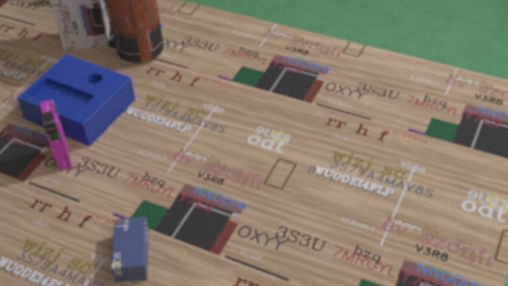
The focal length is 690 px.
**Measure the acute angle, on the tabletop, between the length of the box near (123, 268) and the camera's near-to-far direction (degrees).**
approx. 3°

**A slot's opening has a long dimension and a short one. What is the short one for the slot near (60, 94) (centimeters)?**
approx. 3 cm

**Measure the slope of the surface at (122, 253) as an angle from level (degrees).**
approx. 0°

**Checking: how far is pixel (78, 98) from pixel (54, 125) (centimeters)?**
approx. 8 cm

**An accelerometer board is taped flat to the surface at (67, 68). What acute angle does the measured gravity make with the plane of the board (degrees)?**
approx. 90°

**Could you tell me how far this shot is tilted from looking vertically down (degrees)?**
approx. 45°

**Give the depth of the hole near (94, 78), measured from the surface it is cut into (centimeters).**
approx. 1 cm

